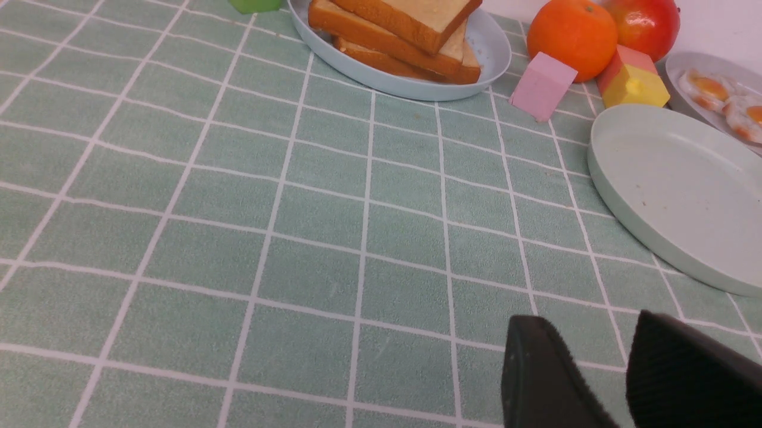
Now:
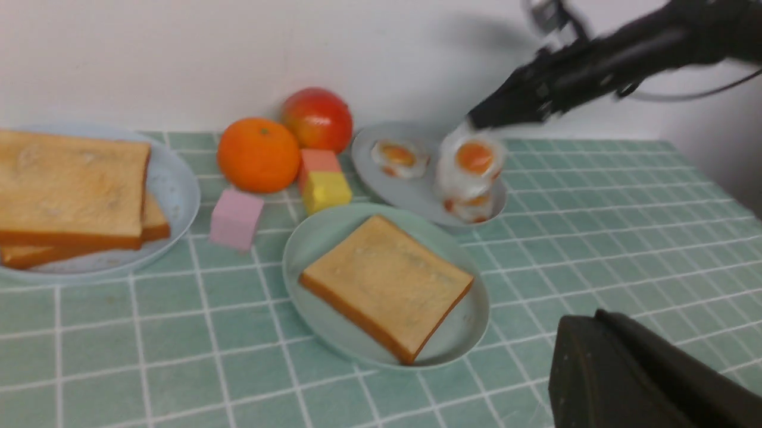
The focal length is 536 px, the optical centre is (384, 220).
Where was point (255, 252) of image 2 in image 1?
[551, 126]
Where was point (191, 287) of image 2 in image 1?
[491, 131]
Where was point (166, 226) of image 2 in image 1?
[478, 69]
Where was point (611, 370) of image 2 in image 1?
on the gripper
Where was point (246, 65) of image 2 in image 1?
out of view
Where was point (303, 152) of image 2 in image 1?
[619, 47]
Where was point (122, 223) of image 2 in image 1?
[445, 47]
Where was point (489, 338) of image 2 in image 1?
out of view
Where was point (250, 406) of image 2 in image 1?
[542, 248]
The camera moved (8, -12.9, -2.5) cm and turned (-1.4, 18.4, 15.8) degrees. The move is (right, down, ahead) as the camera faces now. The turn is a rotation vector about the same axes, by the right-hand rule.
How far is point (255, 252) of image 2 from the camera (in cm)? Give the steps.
Match in image 1: (551, 126)
Lens distortion: small
Without the rotation = (551, 126) rotated by (1.4, -18.4, -15.8) degrees = (344, 99)
Parallax in y = 99 - 252 = -153 px
Pixels from centre = 99 - 220 = -121 px
Depth = (focal length * move down - pixels from centre * move ahead) / parallax = (536 * (-12.9) - (-121) * (-2.5)) / (-153) = (-6914.4 - 302.5) / (-153) = -7216.9 / (-153) = 47.2 cm
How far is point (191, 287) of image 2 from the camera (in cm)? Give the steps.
Match in image 1: (491, 131)
Lens distortion: small
Without the rotation = (491, 131) rotated by (1.4, -18.4, -15.8) degrees = (289, 116)
Parallax in y = 116 - 287 = -171 px
Pixels from centre = 116 - 220 = -104 px
Depth = (focal length * move down - pixels from centre * move ahead) / parallax = (536 * (-12.9) - (-104) * (-2.5)) / (-171) = (-6914.4 - 260) / (-171) = -7174.4 / (-171) = 42.0 cm
